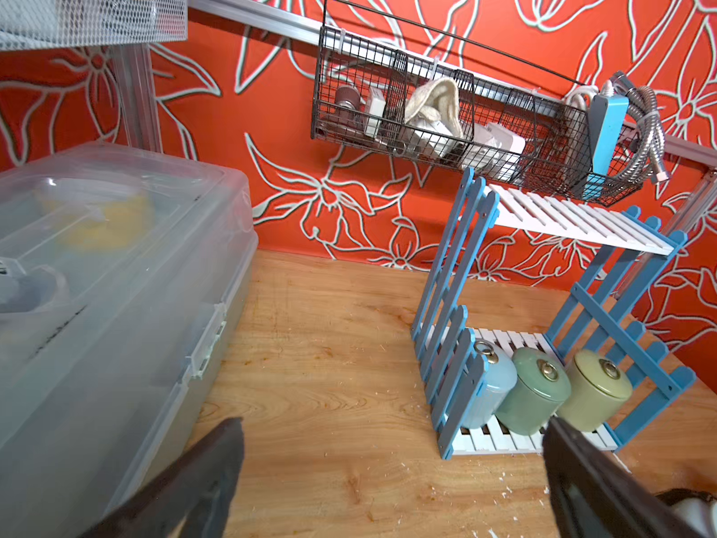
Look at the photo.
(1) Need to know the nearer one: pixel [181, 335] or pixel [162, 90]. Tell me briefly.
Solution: Closer: pixel [181, 335]
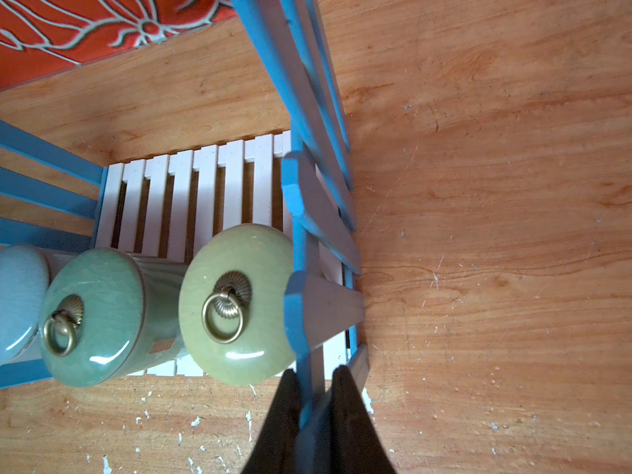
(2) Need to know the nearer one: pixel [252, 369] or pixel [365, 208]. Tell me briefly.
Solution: Closer: pixel [252, 369]
